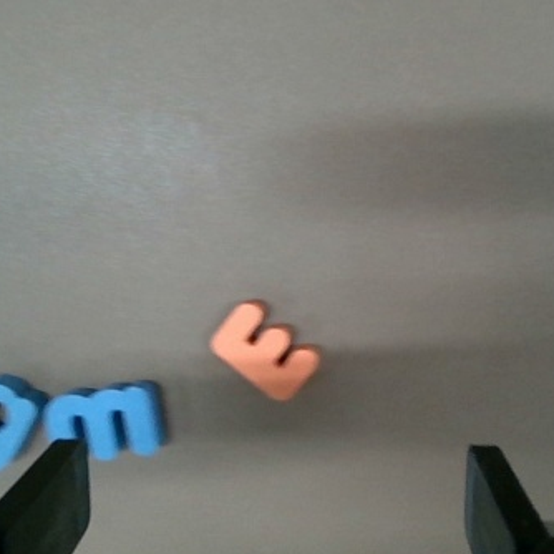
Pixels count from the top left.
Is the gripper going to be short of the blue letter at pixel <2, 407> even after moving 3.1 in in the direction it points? No
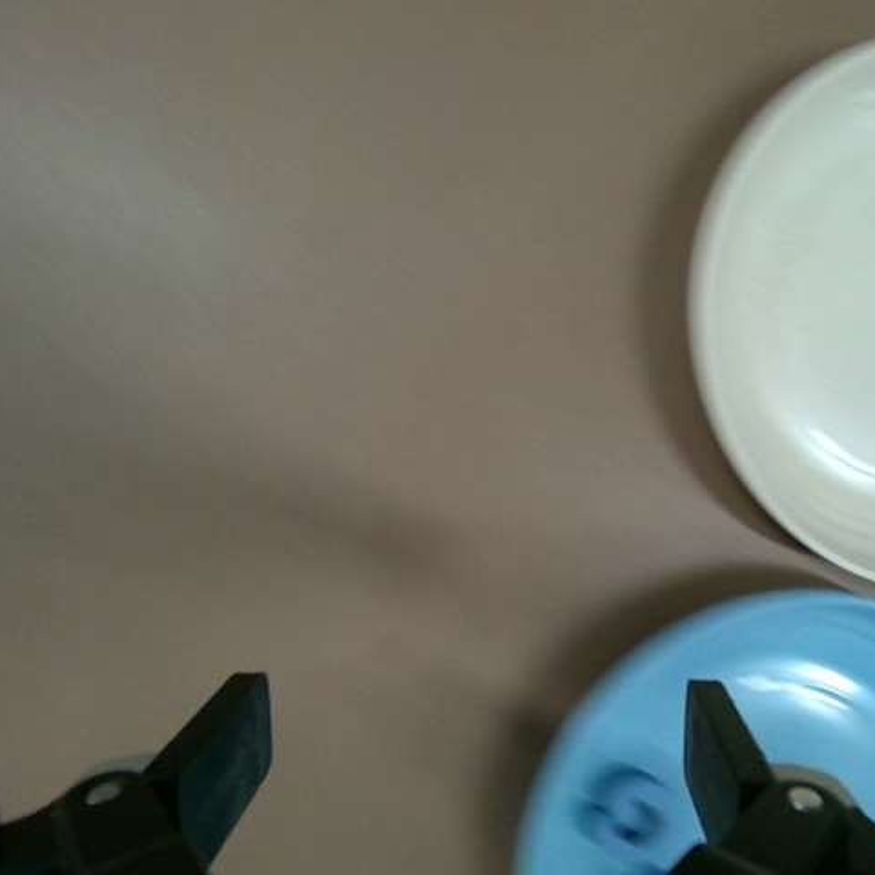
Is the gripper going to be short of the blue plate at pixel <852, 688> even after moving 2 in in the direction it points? Yes
